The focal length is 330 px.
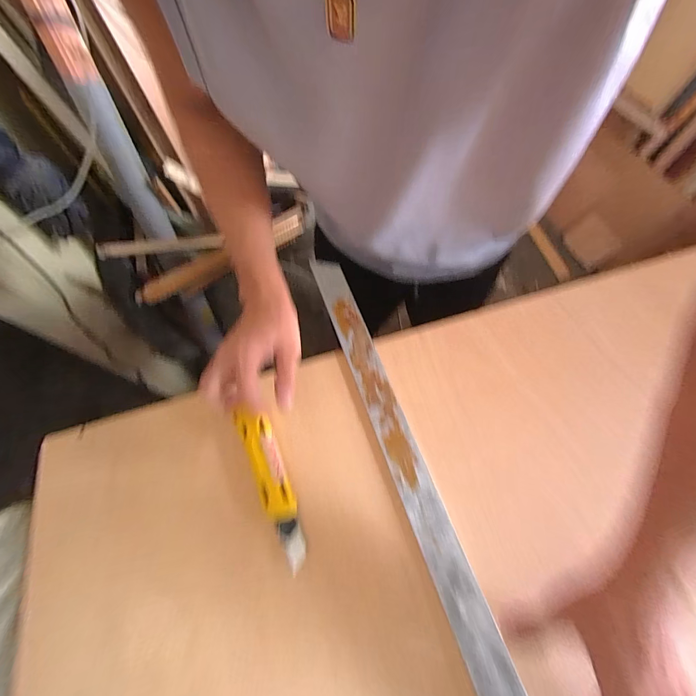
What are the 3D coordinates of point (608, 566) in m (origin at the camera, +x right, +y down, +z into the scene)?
(0.188, 0.158, 0.235)

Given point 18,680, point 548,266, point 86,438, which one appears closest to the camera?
point 18,680

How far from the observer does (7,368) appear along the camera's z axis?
1511 mm

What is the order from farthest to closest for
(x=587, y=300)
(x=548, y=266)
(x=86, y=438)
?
(x=548, y=266)
(x=587, y=300)
(x=86, y=438)

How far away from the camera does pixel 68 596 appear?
30.5 centimetres

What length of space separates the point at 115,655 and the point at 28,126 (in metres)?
1.019

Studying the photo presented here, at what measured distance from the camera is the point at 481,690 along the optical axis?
0.262 meters

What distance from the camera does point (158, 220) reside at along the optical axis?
29.00 inches

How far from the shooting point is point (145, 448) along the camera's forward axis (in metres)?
0.371

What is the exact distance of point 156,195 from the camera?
2.380 feet

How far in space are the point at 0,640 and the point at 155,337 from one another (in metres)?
0.636

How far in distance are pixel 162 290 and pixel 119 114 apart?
1.141 ft

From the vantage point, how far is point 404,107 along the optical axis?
196mm

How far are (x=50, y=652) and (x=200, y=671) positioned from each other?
0.434 feet

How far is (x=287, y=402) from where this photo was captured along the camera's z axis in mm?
337

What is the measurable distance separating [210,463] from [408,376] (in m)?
0.246

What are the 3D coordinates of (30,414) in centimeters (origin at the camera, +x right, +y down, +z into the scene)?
(-153.0, 31.9, 157.3)

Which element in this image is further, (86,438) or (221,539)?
(86,438)

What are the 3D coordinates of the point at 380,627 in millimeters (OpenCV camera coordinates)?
(29, 246, 287)

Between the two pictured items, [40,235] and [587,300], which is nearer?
[587,300]

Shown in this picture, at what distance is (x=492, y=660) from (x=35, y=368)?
2181 millimetres

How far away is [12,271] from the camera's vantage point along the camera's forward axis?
55.3 centimetres

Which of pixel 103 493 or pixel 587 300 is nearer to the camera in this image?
pixel 103 493
